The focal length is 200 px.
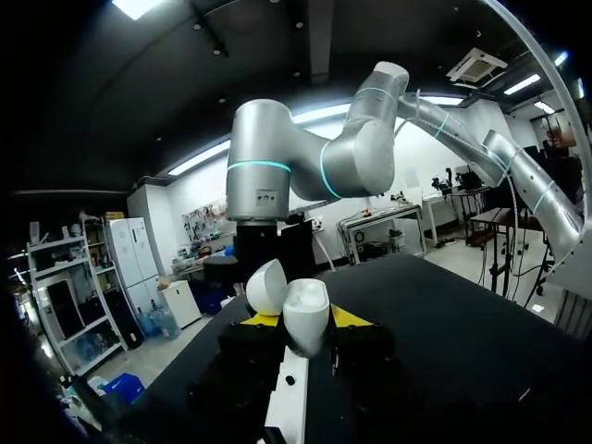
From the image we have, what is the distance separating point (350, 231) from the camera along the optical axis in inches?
86.74

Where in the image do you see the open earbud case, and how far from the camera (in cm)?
(306, 316), 9.3 cm

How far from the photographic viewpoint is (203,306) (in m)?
2.520

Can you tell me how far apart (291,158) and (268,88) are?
326.0 cm

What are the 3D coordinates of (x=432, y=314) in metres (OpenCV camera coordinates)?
(0.220, 0.145, 0.278)

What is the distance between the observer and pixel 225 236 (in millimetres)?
3203

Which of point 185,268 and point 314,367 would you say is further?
point 185,268

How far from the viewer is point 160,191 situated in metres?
3.072

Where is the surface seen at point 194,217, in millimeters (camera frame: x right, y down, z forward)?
(-2177, -288, 3239)

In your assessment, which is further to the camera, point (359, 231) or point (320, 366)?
point (359, 231)

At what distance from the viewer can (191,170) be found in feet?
10.576

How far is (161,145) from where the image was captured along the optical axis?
2.738 metres

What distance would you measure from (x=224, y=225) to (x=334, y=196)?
10.800 feet

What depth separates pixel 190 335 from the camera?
6.240 feet

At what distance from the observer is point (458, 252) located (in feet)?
6.529

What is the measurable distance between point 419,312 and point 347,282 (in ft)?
0.919

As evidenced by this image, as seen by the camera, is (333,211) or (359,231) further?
(333,211)

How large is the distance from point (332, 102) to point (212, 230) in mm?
2982
